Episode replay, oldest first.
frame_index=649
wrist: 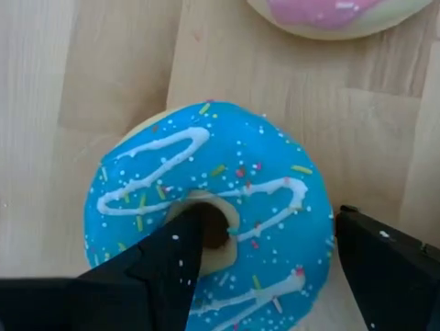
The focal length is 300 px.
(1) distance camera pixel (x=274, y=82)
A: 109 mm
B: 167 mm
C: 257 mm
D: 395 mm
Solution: A
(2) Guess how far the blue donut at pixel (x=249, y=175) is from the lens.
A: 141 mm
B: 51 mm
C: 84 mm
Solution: C
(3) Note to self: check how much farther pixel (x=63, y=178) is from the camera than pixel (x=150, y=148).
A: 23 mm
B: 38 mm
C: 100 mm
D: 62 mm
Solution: B
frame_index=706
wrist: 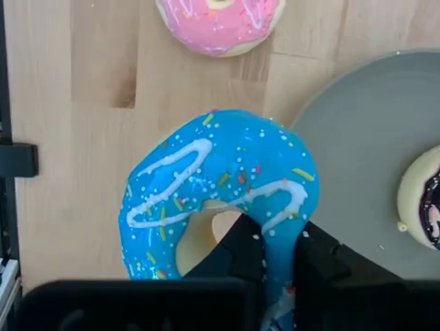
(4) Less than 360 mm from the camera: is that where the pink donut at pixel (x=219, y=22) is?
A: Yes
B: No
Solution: A
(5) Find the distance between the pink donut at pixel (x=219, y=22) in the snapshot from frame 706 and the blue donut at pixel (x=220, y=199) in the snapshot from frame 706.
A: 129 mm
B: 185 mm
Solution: A
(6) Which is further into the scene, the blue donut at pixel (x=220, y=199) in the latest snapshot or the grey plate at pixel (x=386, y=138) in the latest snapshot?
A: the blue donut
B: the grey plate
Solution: B
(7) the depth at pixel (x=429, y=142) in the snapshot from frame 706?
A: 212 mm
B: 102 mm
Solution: A
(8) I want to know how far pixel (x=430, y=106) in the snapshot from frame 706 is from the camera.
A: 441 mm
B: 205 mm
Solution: B
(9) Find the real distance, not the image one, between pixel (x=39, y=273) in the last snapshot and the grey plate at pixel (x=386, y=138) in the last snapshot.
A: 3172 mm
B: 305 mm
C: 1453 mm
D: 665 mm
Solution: B
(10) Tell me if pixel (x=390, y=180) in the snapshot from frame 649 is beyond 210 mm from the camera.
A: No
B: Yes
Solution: A
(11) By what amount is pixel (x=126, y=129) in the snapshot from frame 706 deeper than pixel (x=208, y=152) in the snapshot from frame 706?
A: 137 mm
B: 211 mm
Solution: A
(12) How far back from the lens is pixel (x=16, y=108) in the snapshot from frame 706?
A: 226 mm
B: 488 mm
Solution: A
